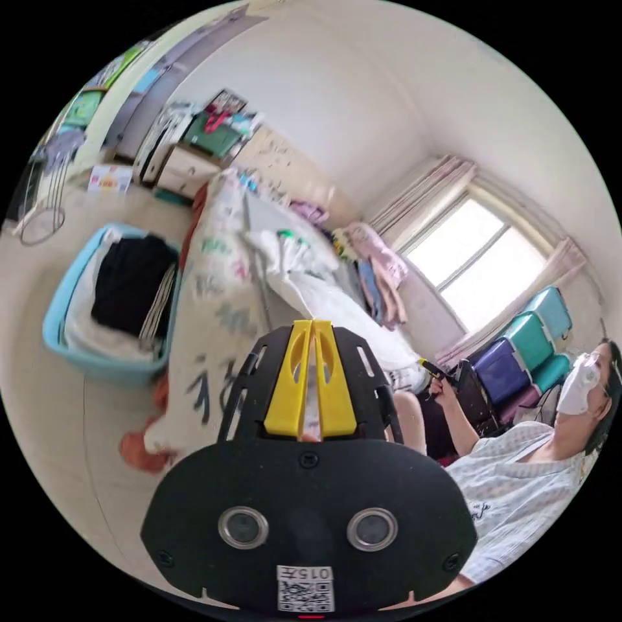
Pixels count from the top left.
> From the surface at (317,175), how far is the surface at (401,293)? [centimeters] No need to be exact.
Around 189 centimeters.
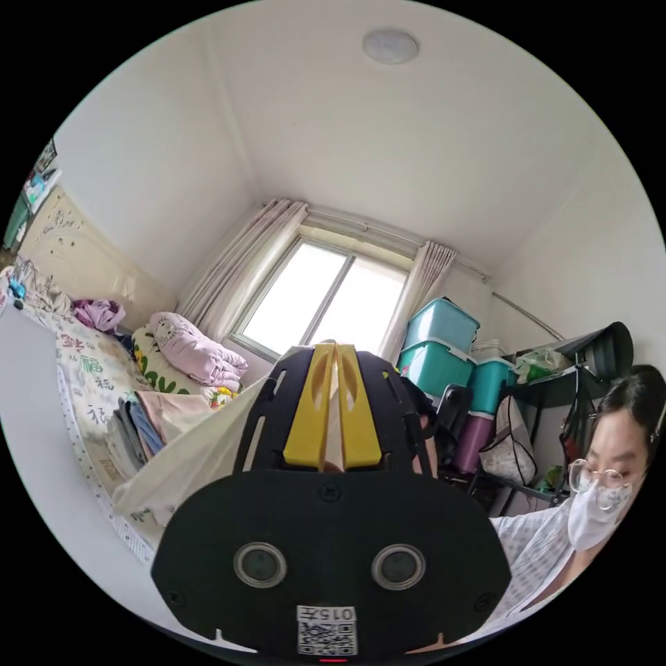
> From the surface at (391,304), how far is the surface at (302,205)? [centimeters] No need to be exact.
Around 175 centimeters.
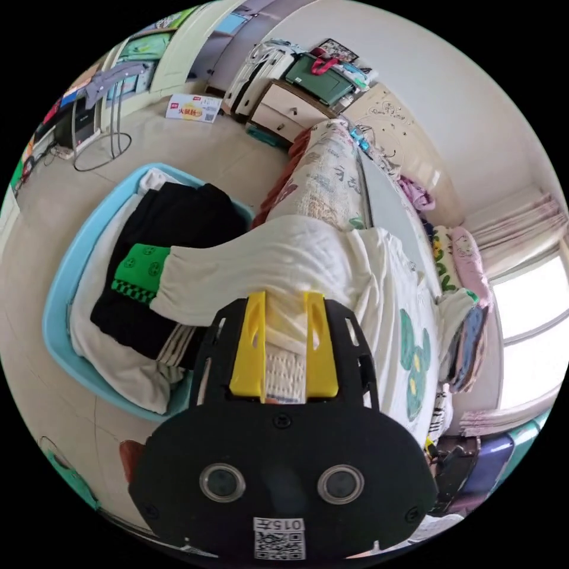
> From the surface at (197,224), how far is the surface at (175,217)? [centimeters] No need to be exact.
Around 5 centimeters.
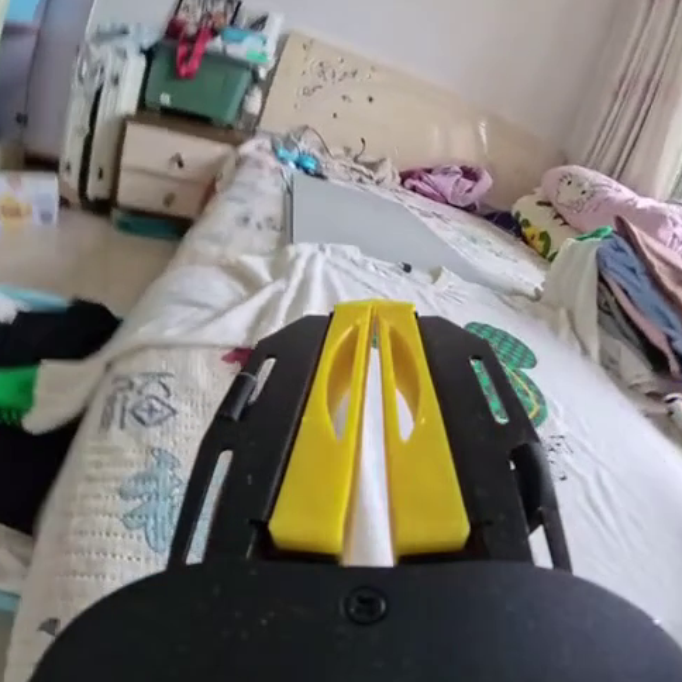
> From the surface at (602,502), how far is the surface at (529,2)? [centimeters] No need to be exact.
Around 289 centimeters.
